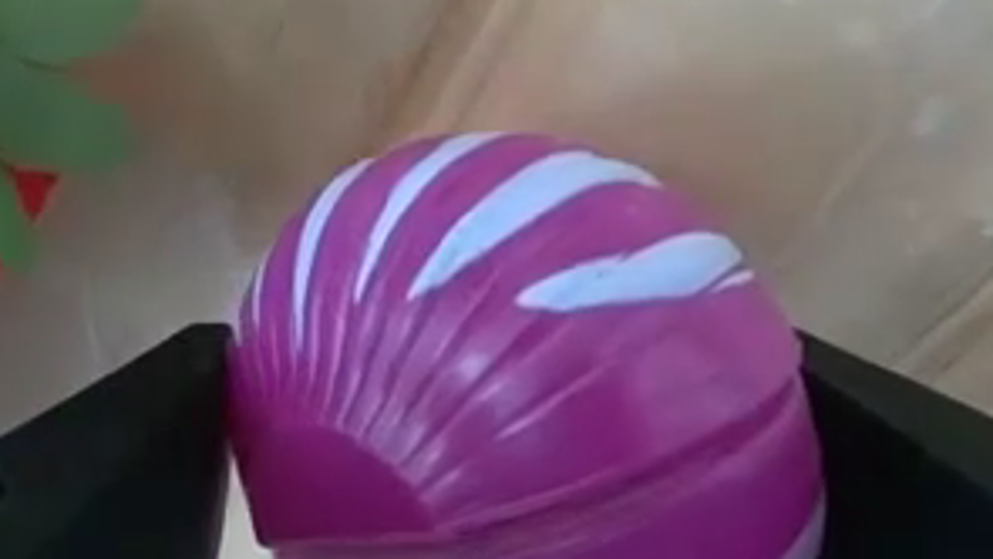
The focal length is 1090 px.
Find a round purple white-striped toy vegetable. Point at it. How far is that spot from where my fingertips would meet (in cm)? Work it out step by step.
Where the fingertips would meet: pixel (497, 373), depth ≈ 11.0 cm
Round purple white-striped toy vegetable: pixel (526, 429), depth ≈ 7.9 cm
Ahead = object depth - fingertip depth = 7.9 - 11.0 = -3.1 cm
Right of the fingertips ≈ -0.1 cm
Down from the fingertips ≈ -0.1 cm
Distance = sqrt(ahead^2 + right^2 + down^2) = sqrt((-3.1)^2 + (-0.1)^2 + (-0.1)^2) = 3.1 cm
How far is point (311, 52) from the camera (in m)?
0.12
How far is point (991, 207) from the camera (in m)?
0.13
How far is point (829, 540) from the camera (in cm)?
9.0
